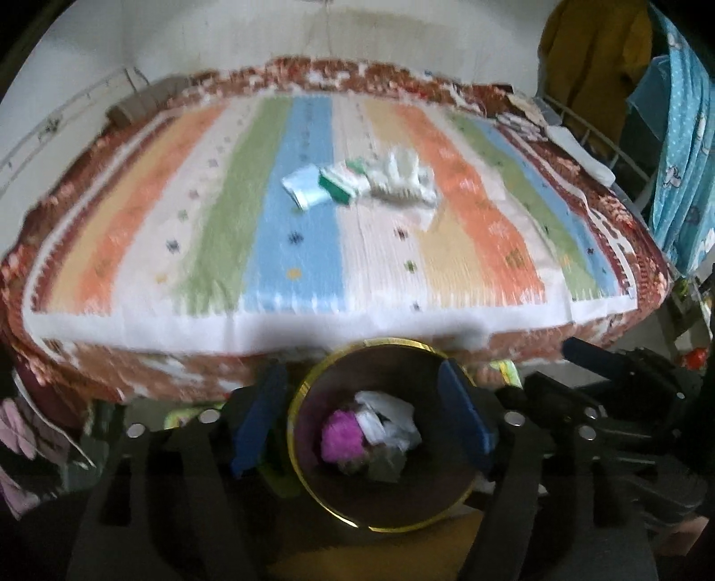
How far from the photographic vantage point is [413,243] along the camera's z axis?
0.369 m

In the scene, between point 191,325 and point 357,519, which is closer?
point 357,519

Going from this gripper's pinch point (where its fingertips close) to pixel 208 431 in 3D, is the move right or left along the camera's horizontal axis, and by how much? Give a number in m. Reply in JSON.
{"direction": "left", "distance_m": 0.046}

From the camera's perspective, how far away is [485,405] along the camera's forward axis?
0.084 metres

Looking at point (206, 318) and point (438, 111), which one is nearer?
point (206, 318)

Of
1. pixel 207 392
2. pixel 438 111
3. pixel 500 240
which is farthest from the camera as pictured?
pixel 438 111

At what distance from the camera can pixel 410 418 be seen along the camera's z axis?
0.464 metres

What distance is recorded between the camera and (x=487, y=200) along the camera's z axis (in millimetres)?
482

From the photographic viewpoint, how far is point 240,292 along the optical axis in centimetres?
29.9

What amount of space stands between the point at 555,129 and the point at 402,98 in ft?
2.411

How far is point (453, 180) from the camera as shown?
504mm

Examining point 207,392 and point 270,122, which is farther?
point 270,122

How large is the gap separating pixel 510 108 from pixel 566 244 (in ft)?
3.054

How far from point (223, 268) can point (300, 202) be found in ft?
0.501

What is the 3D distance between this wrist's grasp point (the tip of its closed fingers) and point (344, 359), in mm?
221

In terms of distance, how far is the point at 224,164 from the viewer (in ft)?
1.478

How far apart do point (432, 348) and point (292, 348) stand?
179 millimetres

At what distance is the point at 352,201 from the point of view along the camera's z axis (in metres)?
0.407

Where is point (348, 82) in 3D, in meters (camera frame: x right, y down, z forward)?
(-0.052, -0.847, 0.849)

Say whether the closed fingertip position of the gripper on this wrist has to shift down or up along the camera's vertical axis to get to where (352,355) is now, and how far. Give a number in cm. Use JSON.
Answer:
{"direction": "down", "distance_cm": 4.1}

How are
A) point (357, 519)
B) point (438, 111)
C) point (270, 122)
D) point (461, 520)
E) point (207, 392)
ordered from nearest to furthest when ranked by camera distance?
point (357, 519) → point (461, 520) → point (207, 392) → point (270, 122) → point (438, 111)

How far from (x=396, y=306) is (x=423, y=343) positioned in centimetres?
7.5

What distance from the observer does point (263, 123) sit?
578 mm

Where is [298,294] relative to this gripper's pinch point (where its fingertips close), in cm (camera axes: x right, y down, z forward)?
(-7.2, -3.6, 17.7)

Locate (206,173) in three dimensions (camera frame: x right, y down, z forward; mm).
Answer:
(-299, -235, 430)

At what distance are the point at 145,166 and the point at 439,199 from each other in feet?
2.194

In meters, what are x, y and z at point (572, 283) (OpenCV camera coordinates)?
(0.382, -0.022, 0.390)
